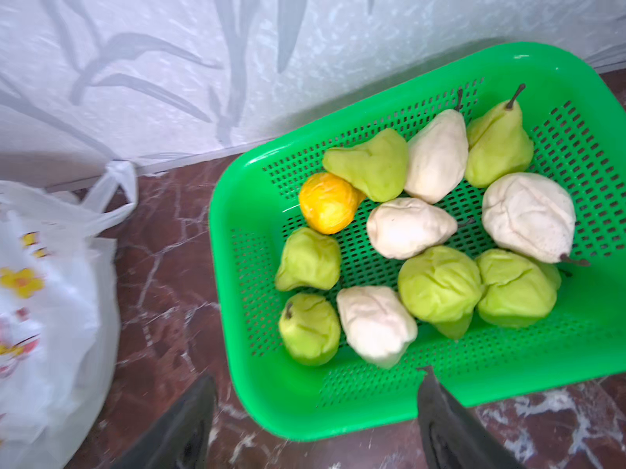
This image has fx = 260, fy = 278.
Depth to the spot at pixel (616,156), please. Give it in mm. Format: JSON
Answer: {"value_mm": 209}
What distance is the spot at pixel (328,17) from the camera at? Give it in mm. Format: JSON
Answer: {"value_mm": 270}
distance camera the spot at pixel (335,128)
Give it in mm. Format: JSON
Answer: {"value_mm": 278}
From where the camera stands, is the spot at pixel (318,140) or the spot at pixel (172,165) closer? Format: JSON
Answer: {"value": "spot at pixel (318,140)"}
From the spot at pixel (348,113), how far is the spot at pixel (318,140)? Give it in mm. Format: JSON
Answer: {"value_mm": 41}
